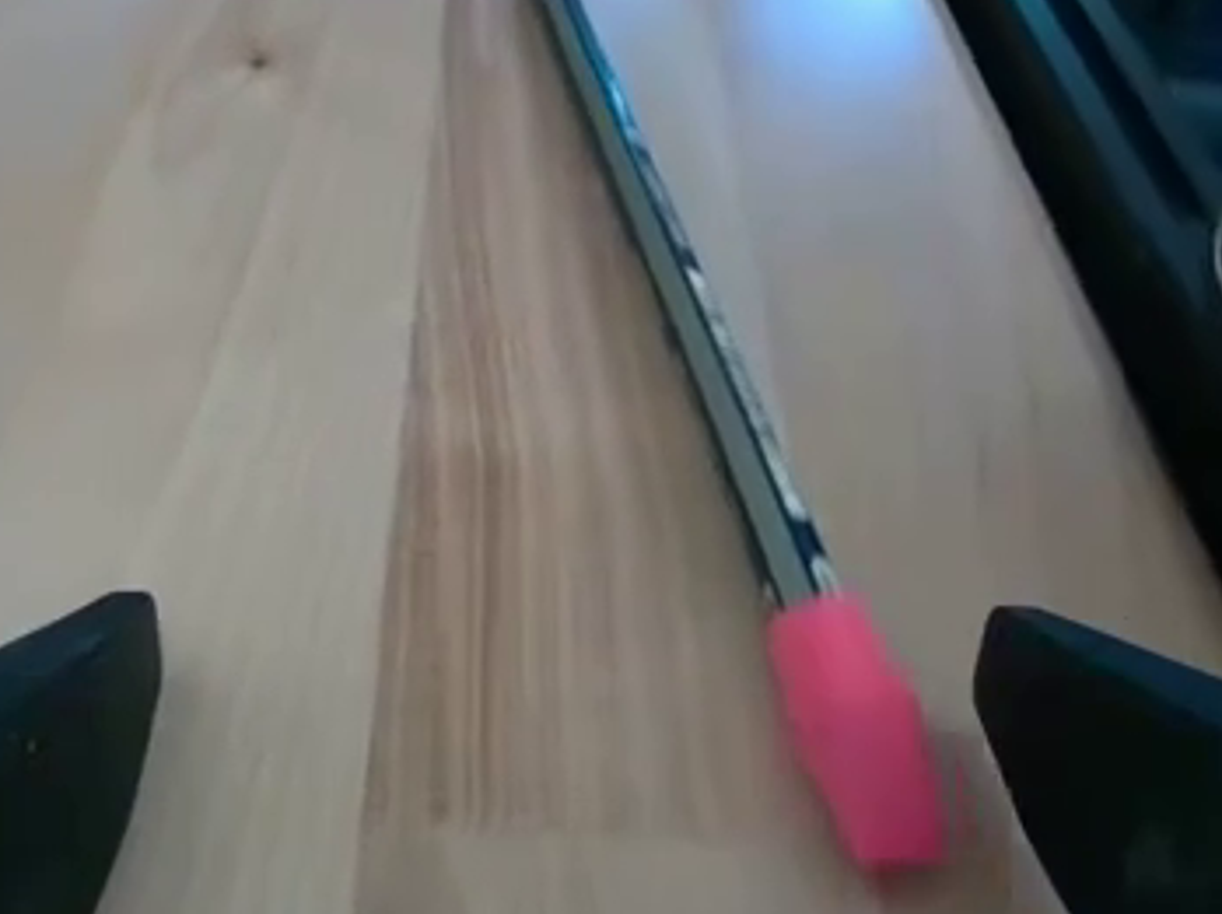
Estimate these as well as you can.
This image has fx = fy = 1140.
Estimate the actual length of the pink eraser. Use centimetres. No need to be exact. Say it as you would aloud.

three centimetres

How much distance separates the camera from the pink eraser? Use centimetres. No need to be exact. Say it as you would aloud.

eleven centimetres

